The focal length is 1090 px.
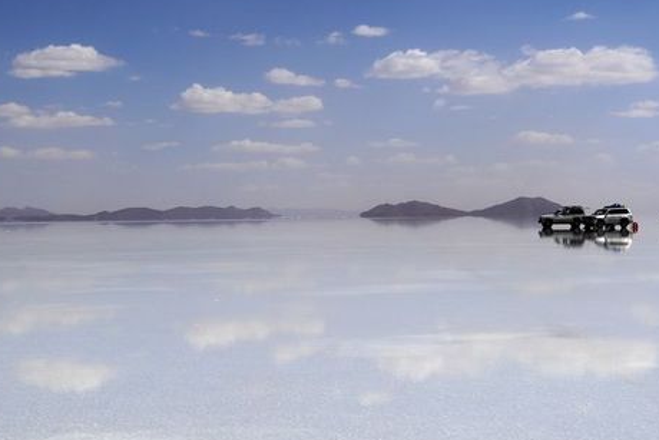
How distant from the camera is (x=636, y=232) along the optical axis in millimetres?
66144

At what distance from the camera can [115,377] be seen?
36.9 feet

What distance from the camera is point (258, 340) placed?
45.9ft

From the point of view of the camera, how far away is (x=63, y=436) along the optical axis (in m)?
8.40

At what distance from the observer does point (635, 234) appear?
62.9 metres

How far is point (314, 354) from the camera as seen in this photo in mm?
12748

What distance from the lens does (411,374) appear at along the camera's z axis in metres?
11.3

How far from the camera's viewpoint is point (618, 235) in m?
59.9
